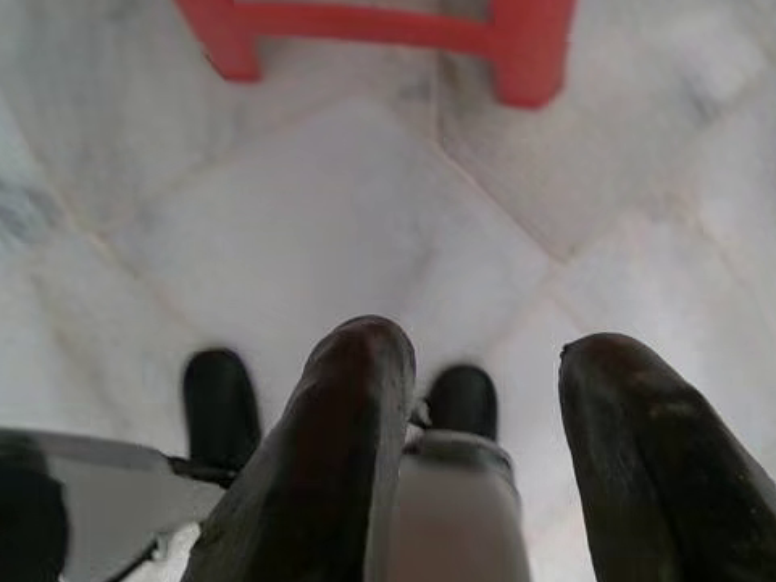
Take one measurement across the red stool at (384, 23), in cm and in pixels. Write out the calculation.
Actual span ~ 30.1 cm
Edges: (189, 23), (570, 23)
Span in the image = 570 - 189 = 381 px
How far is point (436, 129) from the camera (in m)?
0.64
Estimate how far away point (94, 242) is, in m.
0.65
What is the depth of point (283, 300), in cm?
64.7
